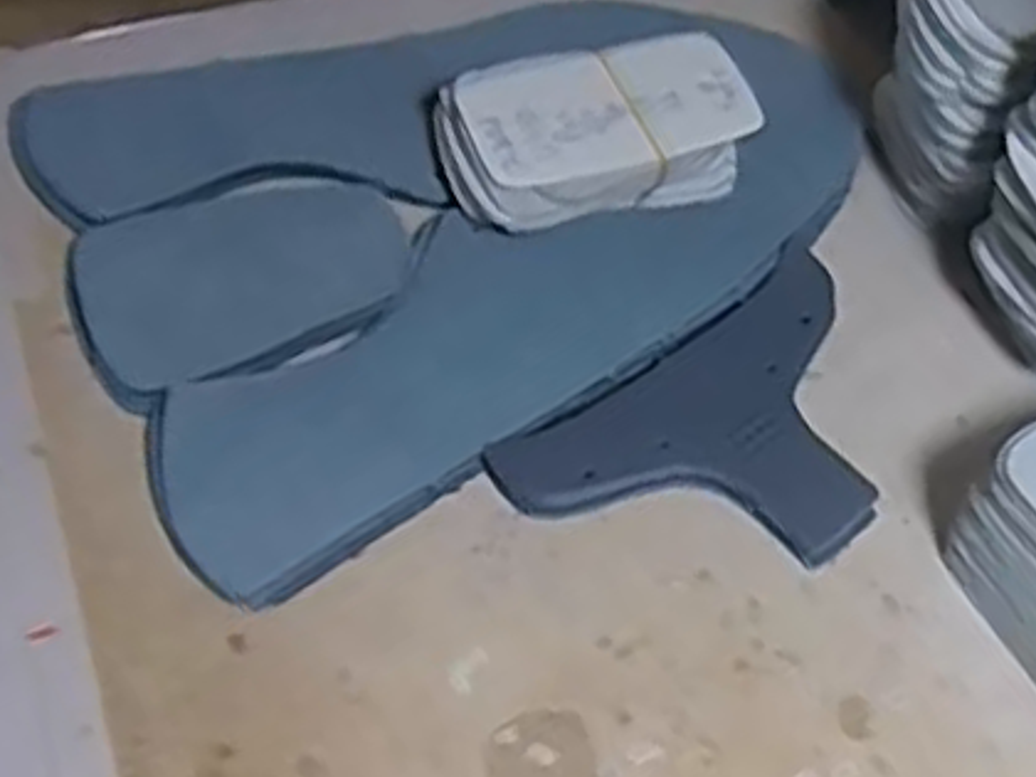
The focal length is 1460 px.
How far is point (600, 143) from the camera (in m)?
0.496
